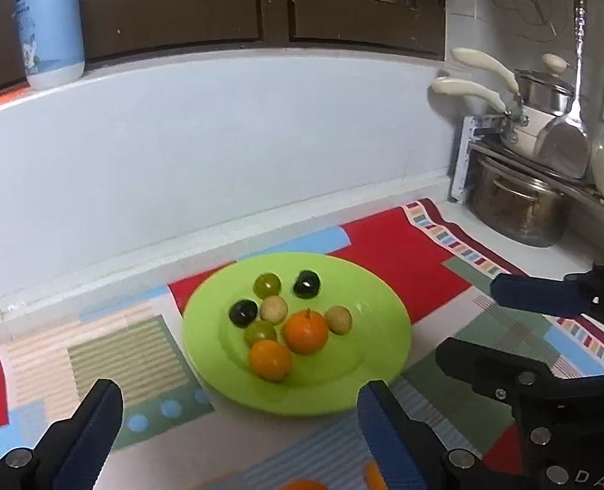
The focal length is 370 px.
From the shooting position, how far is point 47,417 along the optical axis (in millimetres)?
232

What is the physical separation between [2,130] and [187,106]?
17.4 centimetres

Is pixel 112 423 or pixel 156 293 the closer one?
pixel 112 423

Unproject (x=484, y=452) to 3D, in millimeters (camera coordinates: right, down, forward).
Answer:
(157, 159, 238)

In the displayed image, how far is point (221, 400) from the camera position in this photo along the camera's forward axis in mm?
275

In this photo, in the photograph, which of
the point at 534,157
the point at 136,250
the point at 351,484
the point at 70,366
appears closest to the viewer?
the point at 351,484

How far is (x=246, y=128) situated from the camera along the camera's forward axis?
1.224ft

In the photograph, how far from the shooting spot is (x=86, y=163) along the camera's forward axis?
286mm

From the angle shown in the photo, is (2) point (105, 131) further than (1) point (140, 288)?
No

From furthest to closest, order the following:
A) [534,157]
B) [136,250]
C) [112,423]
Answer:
1. [534,157]
2. [136,250]
3. [112,423]

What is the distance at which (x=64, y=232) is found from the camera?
0.30 metres

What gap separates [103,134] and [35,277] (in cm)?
16.0

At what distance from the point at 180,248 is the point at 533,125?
0.55 meters

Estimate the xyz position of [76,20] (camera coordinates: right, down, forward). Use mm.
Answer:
(-184, -209, 235)

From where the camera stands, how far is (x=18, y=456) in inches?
2.13

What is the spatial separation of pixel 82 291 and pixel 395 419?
0.34 m

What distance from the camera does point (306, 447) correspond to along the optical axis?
243 millimetres

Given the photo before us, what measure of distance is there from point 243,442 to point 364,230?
0.33m

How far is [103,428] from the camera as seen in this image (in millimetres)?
81

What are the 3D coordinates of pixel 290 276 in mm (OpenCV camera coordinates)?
(-12, 35, 404)

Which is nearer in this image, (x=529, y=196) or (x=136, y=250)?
(x=136, y=250)

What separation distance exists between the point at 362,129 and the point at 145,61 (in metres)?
0.28

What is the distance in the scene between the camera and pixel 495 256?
0.49m
